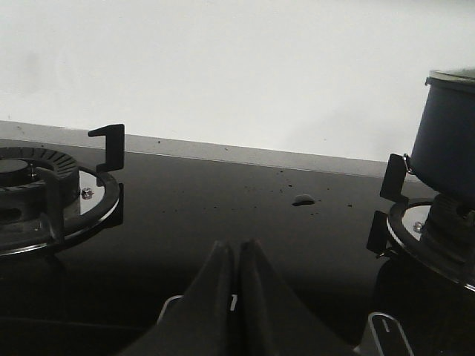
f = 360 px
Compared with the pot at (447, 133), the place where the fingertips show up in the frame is lower.
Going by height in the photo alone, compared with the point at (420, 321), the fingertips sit higher.
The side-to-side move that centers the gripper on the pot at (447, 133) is 6.5 in right.
